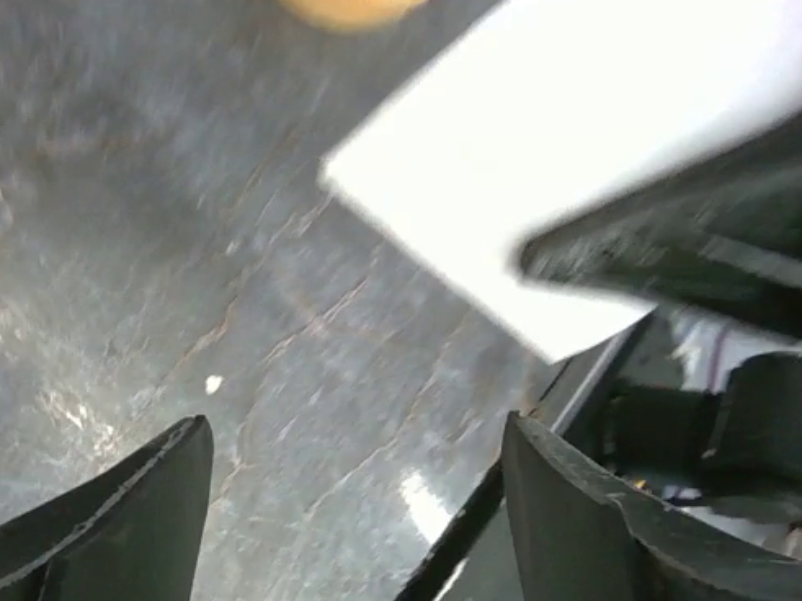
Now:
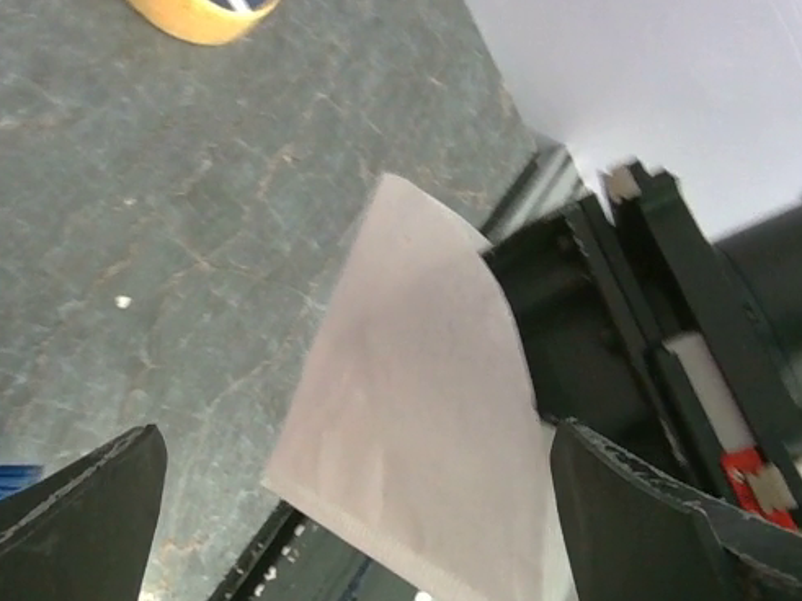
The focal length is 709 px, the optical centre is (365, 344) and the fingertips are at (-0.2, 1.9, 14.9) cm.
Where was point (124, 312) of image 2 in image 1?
[213, 398]
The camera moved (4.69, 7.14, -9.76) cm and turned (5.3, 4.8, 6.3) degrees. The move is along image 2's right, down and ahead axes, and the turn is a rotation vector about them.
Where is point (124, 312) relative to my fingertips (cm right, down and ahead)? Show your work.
Match in image 1: (213, 398)
Lens distortion: small
Corrected for the turn = (213, 398) rotated by (-5.3, -4.8, -6.3) degrees = (158, 487)
Shift in y = 487 − 312 = 175 px
Pixels from centre = 487 − 344 = 143 px
Depth = (focal length × move down − pixels from centre × move ahead) / shift = (709 × 7.14 − 143 × (-9.76)) / 175 = (5062.26 − (-1395.68)) / 175 = 6457.94 / 175 = 36.9 cm
Right of the camera = (x − centre x) × depth / focal length = (124 − 365) × 36.9 / 709 = -12.5 cm
Down from the camera = (y − centre y) × depth / focal length = (312 − 344) × 36.9 / 709 = -1.7 cm
Offset = (right, down, depth) − fingertips = (-12.5, -1.7, 36.9) − (-0.2, 1.9, 14.9) = (-12.3, -3.6, 22.0) cm
Between the fingers? no
